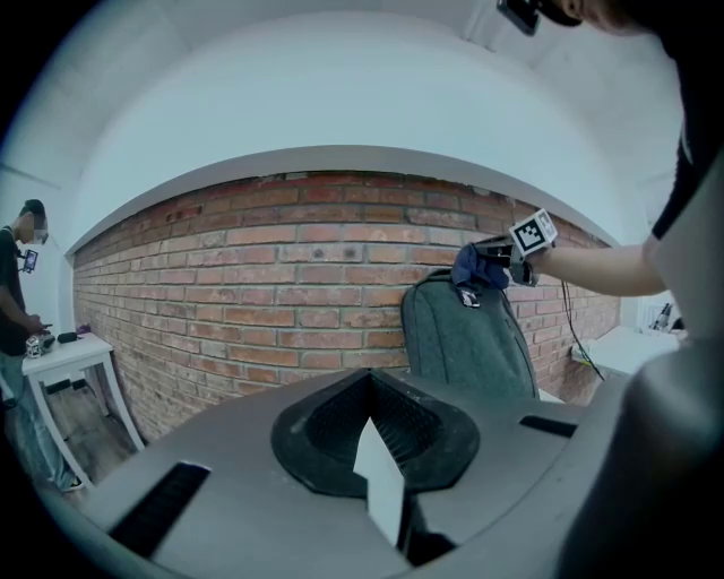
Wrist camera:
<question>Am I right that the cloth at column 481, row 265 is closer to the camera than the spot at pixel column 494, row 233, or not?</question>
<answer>yes</answer>
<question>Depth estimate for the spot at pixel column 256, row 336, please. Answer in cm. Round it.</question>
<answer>approx. 43 cm</answer>
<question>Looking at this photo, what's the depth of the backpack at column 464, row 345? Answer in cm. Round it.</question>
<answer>approx. 27 cm</answer>
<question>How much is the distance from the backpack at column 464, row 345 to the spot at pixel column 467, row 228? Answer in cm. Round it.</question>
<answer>approx. 38 cm</answer>
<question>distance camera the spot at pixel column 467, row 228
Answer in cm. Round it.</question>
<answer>approx. 47 cm</answer>
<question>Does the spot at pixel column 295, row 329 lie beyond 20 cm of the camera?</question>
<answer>yes</answer>
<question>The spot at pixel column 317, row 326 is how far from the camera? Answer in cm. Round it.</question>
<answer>approx. 44 cm</answer>
